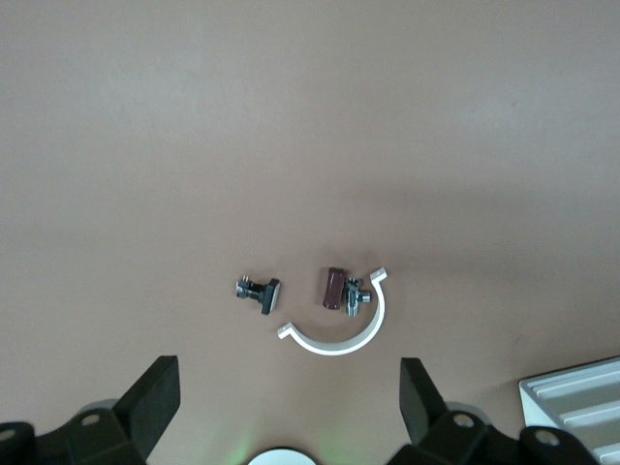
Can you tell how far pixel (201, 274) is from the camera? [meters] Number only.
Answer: 0.594
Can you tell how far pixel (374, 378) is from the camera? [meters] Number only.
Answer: 0.648
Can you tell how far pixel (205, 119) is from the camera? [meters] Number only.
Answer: 0.533
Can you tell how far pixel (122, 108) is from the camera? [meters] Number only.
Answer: 0.527
